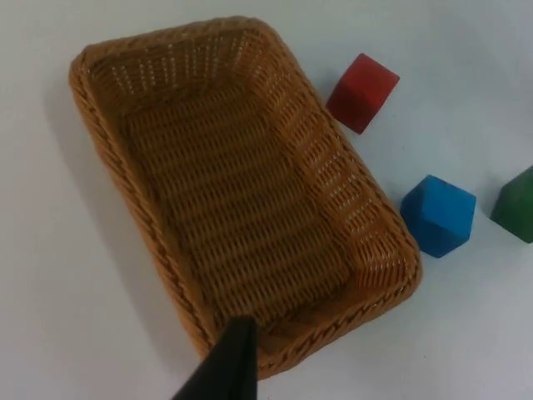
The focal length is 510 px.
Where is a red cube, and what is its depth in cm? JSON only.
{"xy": [363, 92], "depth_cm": 49.3}
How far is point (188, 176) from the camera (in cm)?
44.8
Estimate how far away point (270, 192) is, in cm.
46.2
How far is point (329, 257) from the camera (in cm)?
44.8
